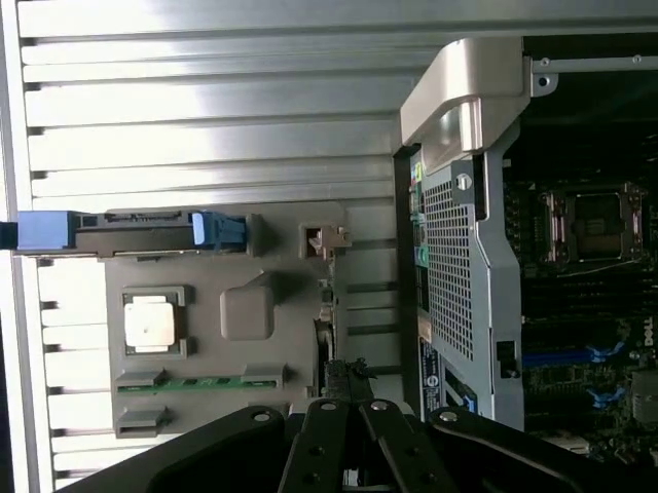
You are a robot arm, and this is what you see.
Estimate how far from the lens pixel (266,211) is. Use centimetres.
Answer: 36.9 centimeters
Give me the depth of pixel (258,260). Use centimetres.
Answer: 36.8 centimeters
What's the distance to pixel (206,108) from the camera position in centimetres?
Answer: 36.7 centimeters
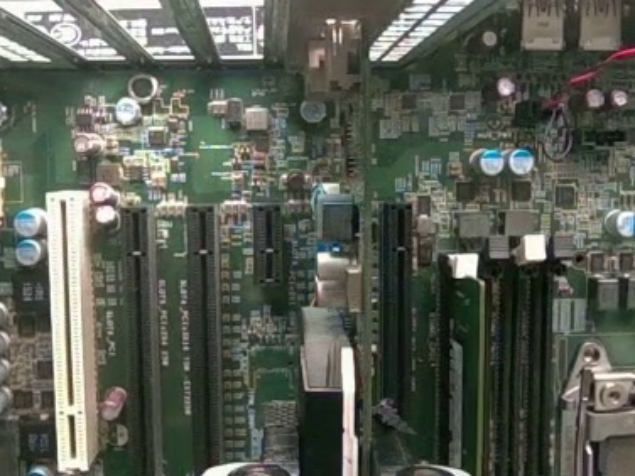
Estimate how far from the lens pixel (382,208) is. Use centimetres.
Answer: 21.4 centimeters
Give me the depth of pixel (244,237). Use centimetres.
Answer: 21.5 centimeters
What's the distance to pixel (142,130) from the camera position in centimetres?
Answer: 20.9 centimeters
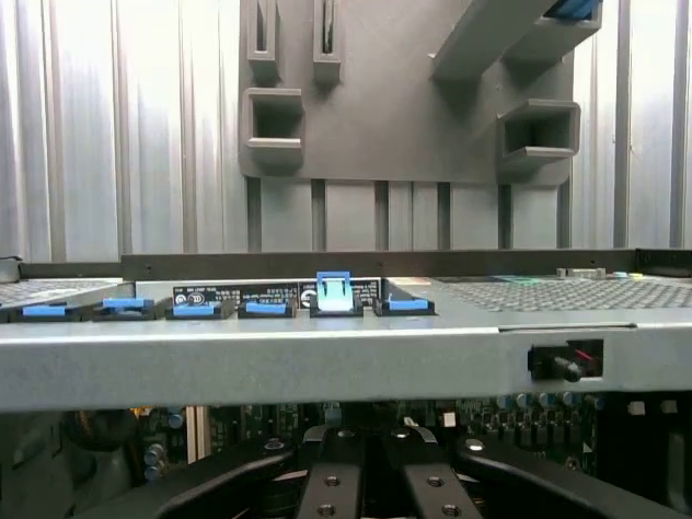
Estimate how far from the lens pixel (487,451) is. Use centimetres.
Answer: 9.8 centimeters
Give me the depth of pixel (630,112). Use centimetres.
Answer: 28.3 centimeters
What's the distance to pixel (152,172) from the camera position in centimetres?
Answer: 26.2 centimeters
